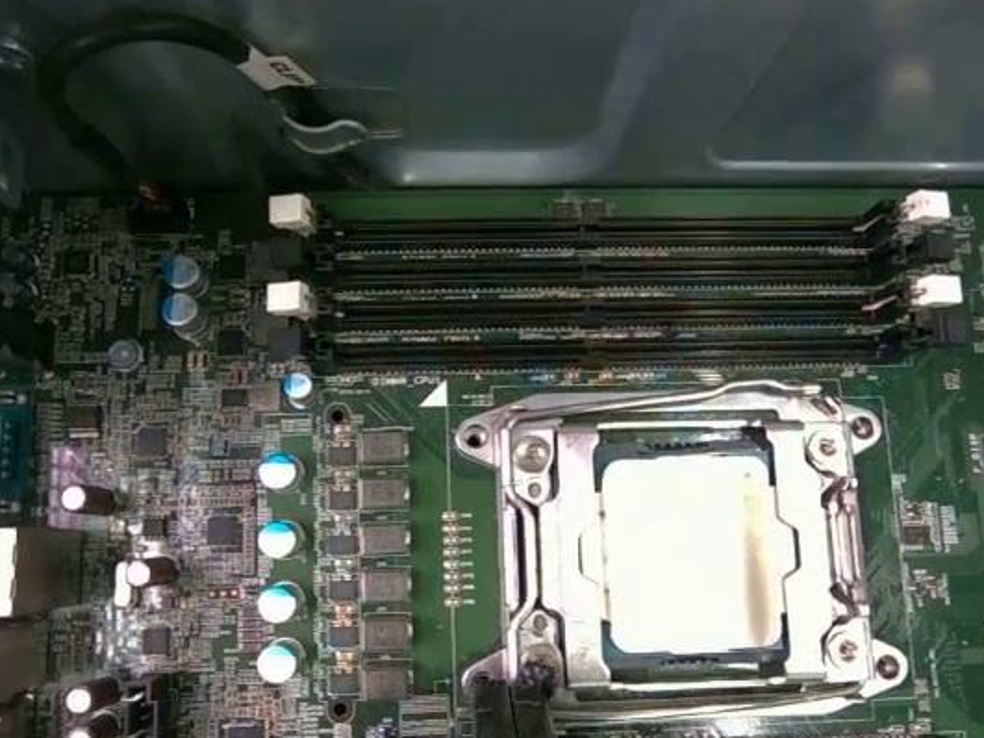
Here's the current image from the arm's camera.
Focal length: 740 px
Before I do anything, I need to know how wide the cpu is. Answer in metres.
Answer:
0.044m
